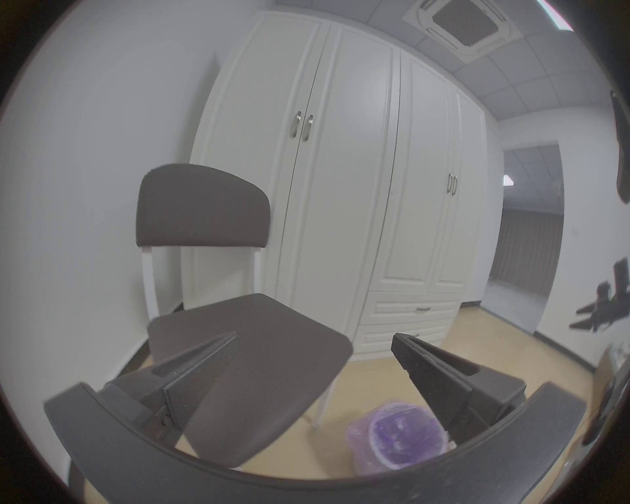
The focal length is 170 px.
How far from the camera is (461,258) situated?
2.703ft

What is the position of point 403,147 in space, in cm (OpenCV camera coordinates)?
(39.7, -46.8, 62.5)

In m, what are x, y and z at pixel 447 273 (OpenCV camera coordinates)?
(0.771, 0.123, 0.823)

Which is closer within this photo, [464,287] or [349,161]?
[349,161]

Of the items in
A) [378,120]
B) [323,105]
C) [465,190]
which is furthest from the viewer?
[465,190]

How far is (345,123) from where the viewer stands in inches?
22.25

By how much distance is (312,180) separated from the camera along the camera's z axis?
59.7cm

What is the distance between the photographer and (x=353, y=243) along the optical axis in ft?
2.23

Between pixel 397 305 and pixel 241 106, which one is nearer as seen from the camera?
pixel 241 106

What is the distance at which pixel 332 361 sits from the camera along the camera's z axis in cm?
31.0

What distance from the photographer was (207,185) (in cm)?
37.0

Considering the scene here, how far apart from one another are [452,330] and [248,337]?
1.73 meters

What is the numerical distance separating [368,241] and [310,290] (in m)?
0.32

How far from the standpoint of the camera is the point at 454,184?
71.1 cm

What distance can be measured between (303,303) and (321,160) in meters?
0.57

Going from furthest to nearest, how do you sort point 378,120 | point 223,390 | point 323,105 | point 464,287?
point 464,287 > point 378,120 > point 323,105 > point 223,390

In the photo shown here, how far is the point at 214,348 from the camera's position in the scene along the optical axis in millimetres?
69

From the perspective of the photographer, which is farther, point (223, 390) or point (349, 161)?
point (349, 161)

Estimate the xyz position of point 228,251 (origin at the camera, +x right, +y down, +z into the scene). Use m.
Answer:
(-0.322, -0.003, 0.593)

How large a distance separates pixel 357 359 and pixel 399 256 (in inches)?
24.13

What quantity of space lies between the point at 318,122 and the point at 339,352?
746mm

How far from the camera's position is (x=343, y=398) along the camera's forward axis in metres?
0.59

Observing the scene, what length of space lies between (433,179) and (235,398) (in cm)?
103.0
